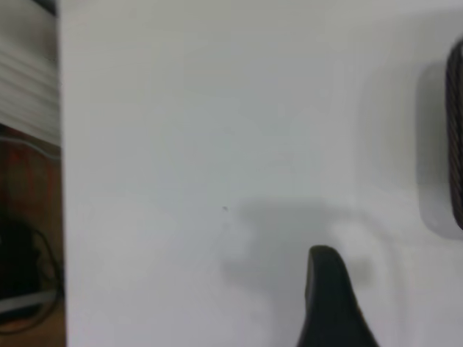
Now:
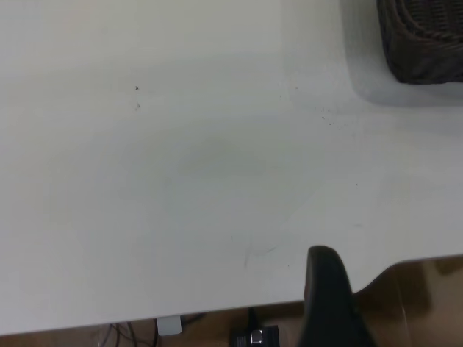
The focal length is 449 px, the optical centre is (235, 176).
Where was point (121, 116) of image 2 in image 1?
[213, 231]
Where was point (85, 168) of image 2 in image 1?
[186, 277]
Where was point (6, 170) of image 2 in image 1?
[127, 273]
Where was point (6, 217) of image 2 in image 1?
[130, 313]
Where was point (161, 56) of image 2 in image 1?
[246, 174]
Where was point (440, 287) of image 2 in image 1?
out of view
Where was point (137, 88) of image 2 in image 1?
[225, 205]
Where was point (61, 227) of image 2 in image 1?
[169, 326]
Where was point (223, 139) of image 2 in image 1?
[297, 260]
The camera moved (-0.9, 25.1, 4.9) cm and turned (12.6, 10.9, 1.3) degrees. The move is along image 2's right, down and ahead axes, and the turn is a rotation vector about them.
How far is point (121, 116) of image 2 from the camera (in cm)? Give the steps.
Match in image 1: (213, 231)
Lens distortion: small
Without the rotation = (213, 231) rotated by (-12.6, -10.9, -1.3) degrees = (124, 341)
Parallax in y = 341 - 116 = 225 px
Pixels from centre = 341 - 176 = 165 px
Depth = (focal length * move down - pixels from centre * move ahead) / parallax = (449 * 25.1 - 165 * 4.9) / 225 = (11269.9 - 808.5) / 225 = 10461.4 / 225 = 46.5 cm
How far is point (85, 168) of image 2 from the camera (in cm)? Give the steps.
Match in image 1: (186, 277)
Lens distortion: small
Without the rotation = (186, 277) rotated by (-12.6, -10.9, -1.3) degrees = (92, 398)
Parallax in y = 398 - 168 = 230 px
Pixels from centre = 398 - 176 = 222 px
Depth = (focal length * move down - pixels from centre * move ahead) / parallax = (449 * 25.1 - 222 * 4.9) / 230 = (11269.9 - 1087.8) / 230 = 10182.1 / 230 = 44.3 cm
